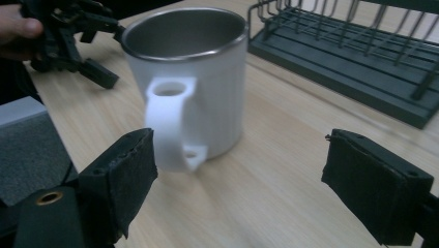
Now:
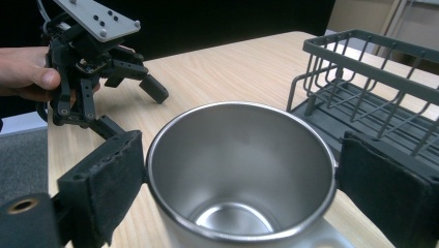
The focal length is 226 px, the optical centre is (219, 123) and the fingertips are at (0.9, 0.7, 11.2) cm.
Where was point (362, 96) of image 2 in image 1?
[308, 16]
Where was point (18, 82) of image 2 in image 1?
[1, 38]
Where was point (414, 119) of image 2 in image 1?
[345, 25]
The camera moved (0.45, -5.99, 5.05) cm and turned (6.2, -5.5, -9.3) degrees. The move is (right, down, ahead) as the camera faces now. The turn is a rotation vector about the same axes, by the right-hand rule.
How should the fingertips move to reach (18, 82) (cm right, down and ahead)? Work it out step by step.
Same point in image 1: (1, 38)
Lens distortion: small
Without the rotation = (1, 38) rotated by (-6.2, 5.5, 9.3) degrees = (59, 42)
Parallax in x = 59 - 18 = 41 px
Pixels from centre = 59 - 219 = -160 px
Depth = (focal length * move right - pixels from centre * move ahead) / parallax = (226 * 0.45 - (-160) * 5.05) / 41 = (101.7 - (-808)) / 41 = 909.7 / 41 = 22.2 cm
Right of the camera: about -20.0 cm
Down from the camera: about -4.2 cm
From the fingertips = (right, down, depth) - fingertips = (-20.0, -4.2, 22.2) - (0.9, 0.7, 11.2) = (-20.9, -4.9, 11.0) cm
Between the fingers? no
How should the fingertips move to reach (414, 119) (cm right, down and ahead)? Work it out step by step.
Same point in image 1: (345, 25)
Lens distortion: small
Without the rotation = (345, 25) rotated by (-6.2, 5.5, 9.3) degrees = (383, 71)
Parallax in y = 71 - 119 = -48 px
Pixels from centre = 71 - 123 = -52 px
Depth = (focal length * move down - pixels from centre * move ahead) / parallax = (226 * (-5.99) - (-52) * 5.05) / (-48) = (-1353.74 - (-262.6)) / (-48) = -1091.14 / (-48) = 22.7 cm
Right of the camera: about 19.9 cm
Down from the camera: about -0.5 cm
From the fingertips = (right, down, depth) - fingertips = (19.9, -0.5, 22.7) - (0.9, 0.7, 11.2) = (19.0, -1.2, 11.5) cm
Between the fingers? no
